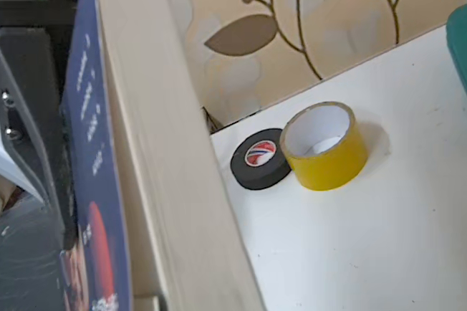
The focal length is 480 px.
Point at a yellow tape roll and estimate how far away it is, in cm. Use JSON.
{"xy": [321, 137], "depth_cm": 57.5}
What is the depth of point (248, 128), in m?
0.718
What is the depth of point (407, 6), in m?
0.736
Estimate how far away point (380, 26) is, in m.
0.755
